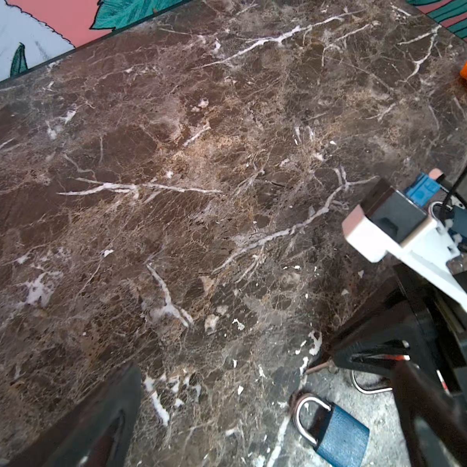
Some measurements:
Tell me the end-effector-frame translation to the blue metal padlock at (340,446). Measure in mm. Digits only. Use signs: + is right and up and forward.
Answer: [63, -157, 52]
